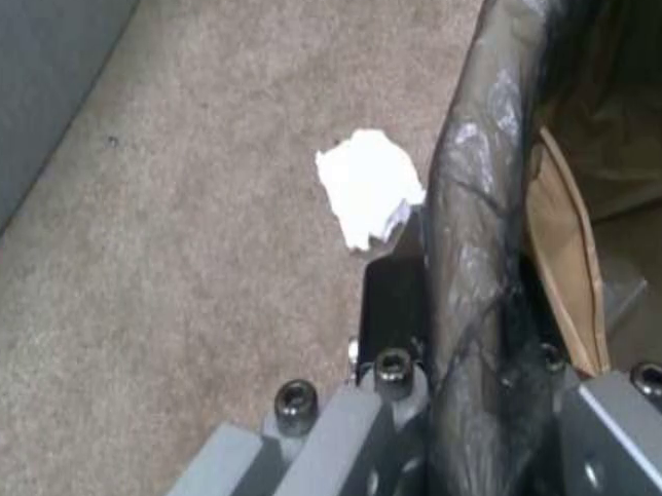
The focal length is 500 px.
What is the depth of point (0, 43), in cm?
44.4
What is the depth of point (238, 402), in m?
0.444
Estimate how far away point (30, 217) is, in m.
0.503
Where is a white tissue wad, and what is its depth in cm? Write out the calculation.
Pixel: (368, 175)
Edge pixels: (351, 137), (391, 231)
Span in pixels = sqrt((391 - 351)^2 + (231 - 137)^2) = 102 px
Actual span: about 10.5 cm
Depth = focal length * actual span / span in pixels = 500 * 10.5 / 102 = 51.5 cm
